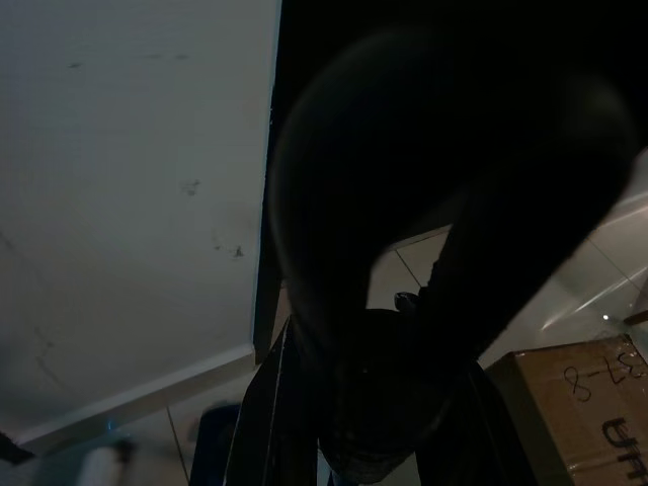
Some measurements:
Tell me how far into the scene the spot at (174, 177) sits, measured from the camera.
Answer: roughly 31 cm
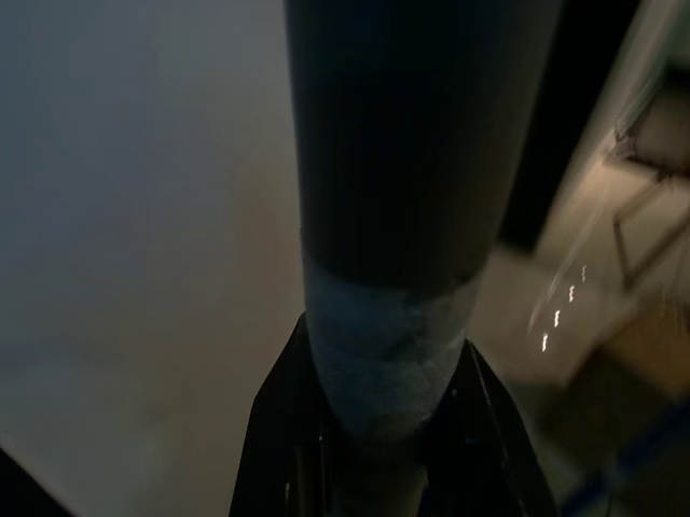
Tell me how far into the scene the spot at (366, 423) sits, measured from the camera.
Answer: roughly 6 cm
